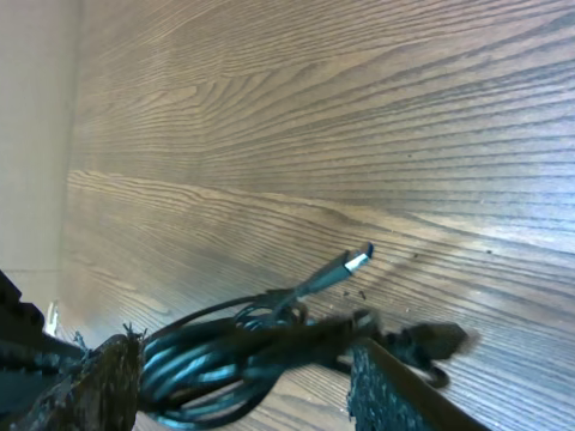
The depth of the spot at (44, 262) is 79.2 cm.
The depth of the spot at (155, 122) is 53.8 cm.
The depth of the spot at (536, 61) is 23.6 cm.
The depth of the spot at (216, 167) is 43.6 cm.
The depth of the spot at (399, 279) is 28.6 cm.
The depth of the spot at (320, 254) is 33.3 cm.
